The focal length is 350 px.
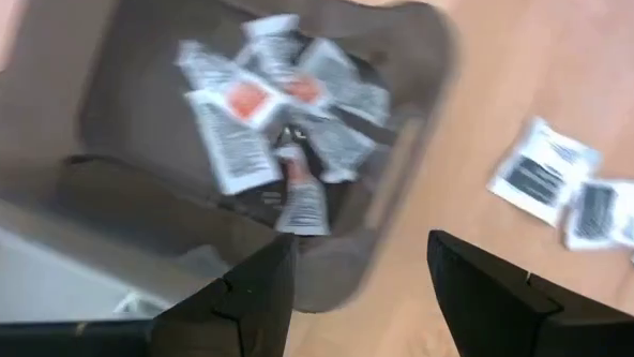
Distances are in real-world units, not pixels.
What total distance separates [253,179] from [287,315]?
122mm

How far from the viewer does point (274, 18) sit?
18.9 centimetres

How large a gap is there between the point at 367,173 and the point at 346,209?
0.03 metres

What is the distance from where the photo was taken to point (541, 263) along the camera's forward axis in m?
0.23

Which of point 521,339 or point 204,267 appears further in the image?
point 204,267

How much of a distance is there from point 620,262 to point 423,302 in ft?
0.45

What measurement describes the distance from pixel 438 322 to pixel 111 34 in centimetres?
27.7

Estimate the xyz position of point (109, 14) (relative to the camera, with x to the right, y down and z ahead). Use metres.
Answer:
(-0.125, -0.099, 0.212)

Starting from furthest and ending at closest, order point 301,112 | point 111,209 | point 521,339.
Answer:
point 111,209, point 301,112, point 521,339

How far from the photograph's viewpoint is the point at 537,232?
22.4 cm

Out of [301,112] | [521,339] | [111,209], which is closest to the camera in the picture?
[521,339]

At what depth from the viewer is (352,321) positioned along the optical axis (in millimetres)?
228

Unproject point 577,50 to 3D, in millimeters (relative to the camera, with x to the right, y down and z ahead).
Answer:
(167, -82, 216)

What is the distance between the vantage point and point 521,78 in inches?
8.54

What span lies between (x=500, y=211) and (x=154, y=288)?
0.20 m

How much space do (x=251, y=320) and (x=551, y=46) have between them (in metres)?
0.25

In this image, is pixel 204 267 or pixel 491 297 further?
pixel 204 267

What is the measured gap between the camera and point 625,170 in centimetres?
22.1

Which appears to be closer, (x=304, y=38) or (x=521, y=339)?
(x=521, y=339)

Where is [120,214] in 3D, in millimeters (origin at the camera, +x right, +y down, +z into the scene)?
(-124, 23, 222)

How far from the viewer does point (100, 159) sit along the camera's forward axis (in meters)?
0.22

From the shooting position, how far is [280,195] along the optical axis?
0.703ft

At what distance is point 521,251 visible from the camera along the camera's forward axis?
225 millimetres
